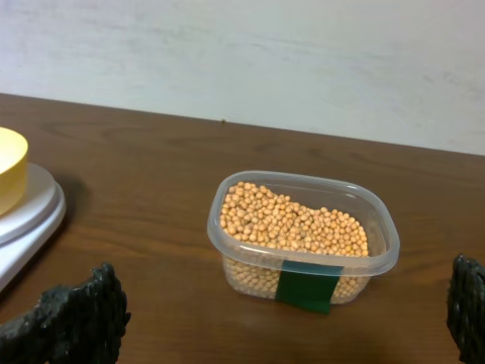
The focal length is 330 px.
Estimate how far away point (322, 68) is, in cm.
56.1
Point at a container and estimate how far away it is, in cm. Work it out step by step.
Pixel: (255, 263)
Edges: (207, 229), (399, 246)
Apparent size = sqrt((399 - 207)^2 + (246 - 229)^2) = 193 px
Real size ≈ 15.2 cm
Depth = focal length * real size / apparent size = 330 * 15.2 / 193 = 26.0 cm
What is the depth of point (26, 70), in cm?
55.1
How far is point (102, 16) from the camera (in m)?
0.512
